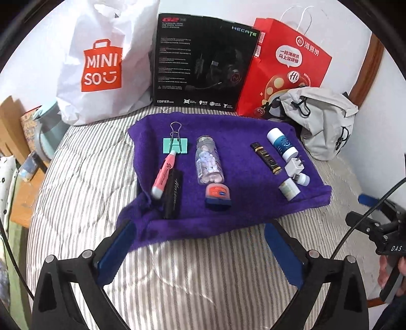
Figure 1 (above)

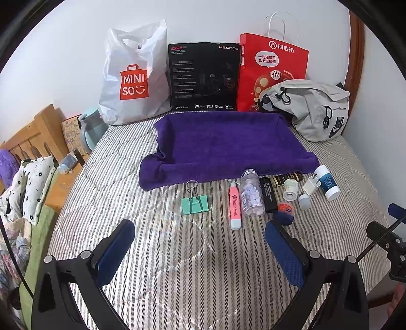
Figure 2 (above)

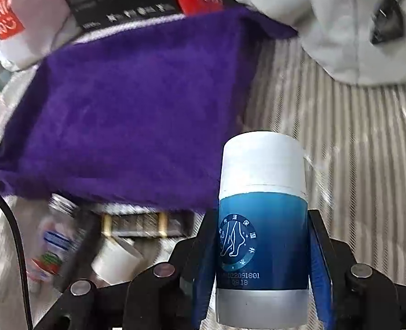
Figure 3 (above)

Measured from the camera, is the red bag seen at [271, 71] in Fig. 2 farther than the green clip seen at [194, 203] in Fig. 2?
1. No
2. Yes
2.
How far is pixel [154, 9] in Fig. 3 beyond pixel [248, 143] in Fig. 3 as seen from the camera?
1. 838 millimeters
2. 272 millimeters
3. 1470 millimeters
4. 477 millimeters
2.
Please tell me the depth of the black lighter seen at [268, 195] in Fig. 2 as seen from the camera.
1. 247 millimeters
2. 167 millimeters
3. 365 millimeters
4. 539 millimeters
1.
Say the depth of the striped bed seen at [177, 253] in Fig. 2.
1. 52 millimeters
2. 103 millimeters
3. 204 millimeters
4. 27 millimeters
3.
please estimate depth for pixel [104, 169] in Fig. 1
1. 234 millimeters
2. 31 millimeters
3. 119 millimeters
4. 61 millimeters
1.
